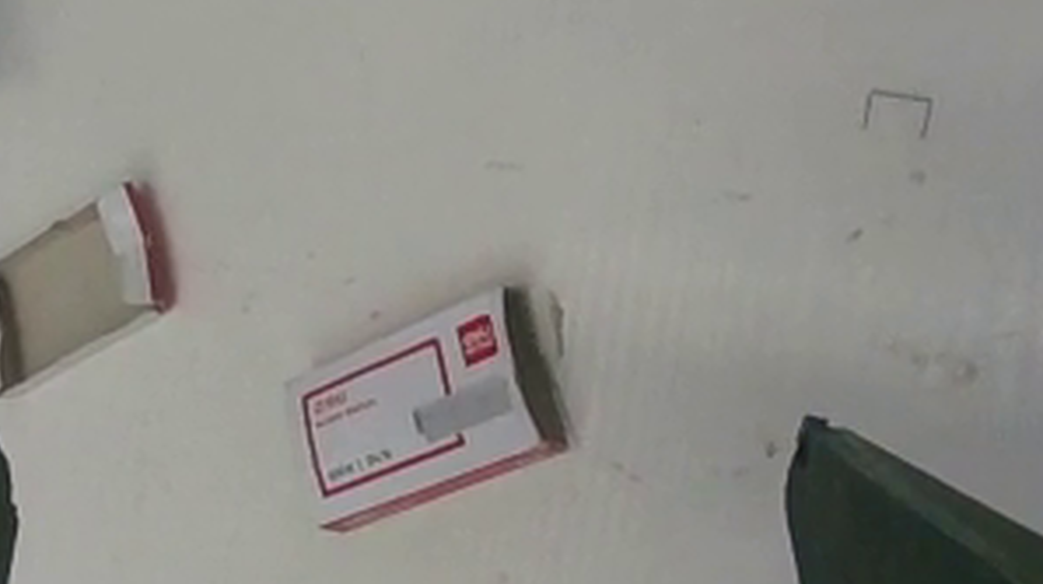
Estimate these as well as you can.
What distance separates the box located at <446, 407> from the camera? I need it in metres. The box located at <446, 407> lies at roughly 0.313 m from the camera.
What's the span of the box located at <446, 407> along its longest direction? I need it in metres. From one end to the other, the box located at <446, 407> is roughly 0.067 m.
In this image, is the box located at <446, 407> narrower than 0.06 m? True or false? True.
